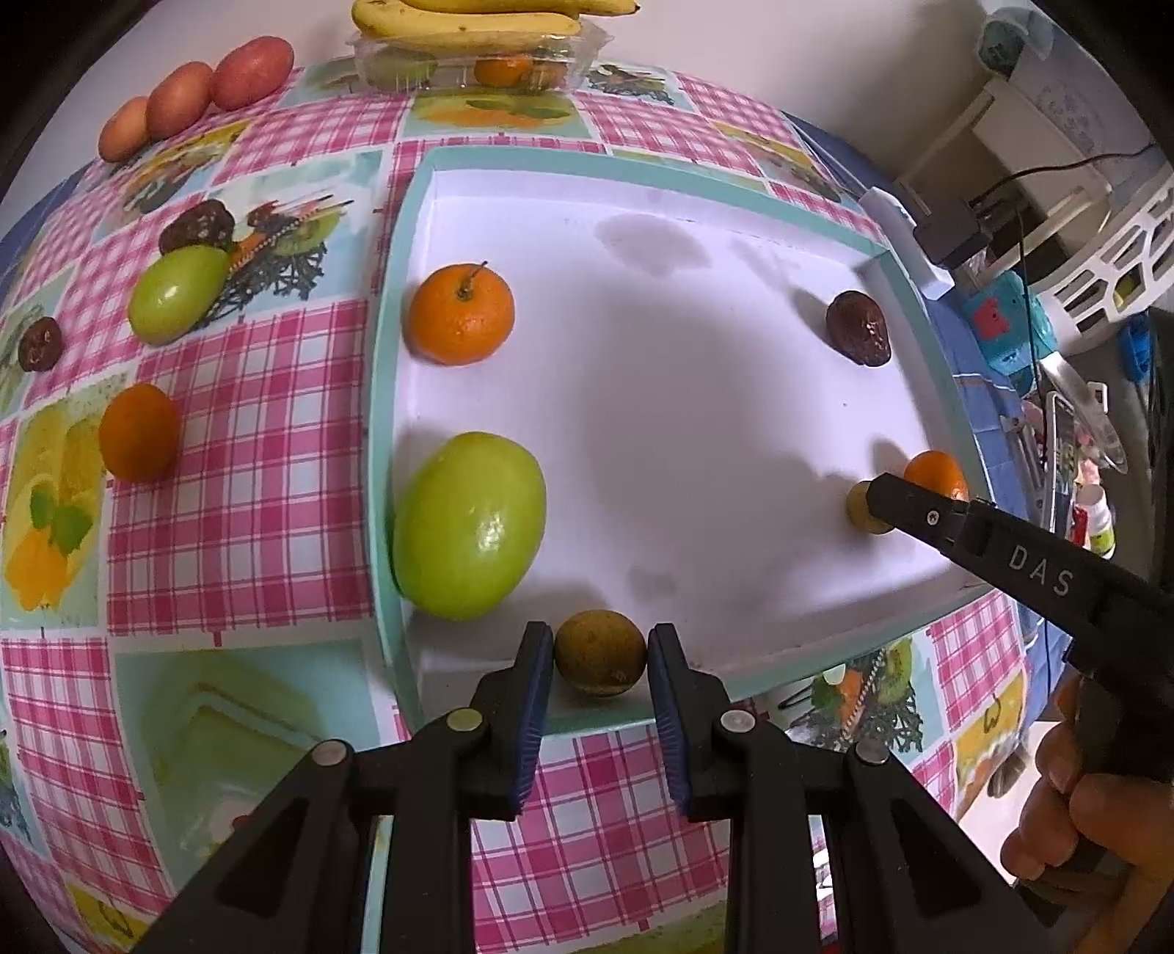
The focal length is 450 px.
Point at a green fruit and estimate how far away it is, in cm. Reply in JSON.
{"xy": [470, 518], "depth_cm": 10.3}
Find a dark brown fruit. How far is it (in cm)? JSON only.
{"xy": [858, 329], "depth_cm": 18.8}
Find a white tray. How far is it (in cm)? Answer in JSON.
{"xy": [679, 392], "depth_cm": 17.0}
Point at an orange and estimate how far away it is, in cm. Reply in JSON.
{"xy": [462, 310], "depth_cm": 12.6}
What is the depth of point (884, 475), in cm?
15.3
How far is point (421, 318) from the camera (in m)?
0.125
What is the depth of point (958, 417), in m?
0.200
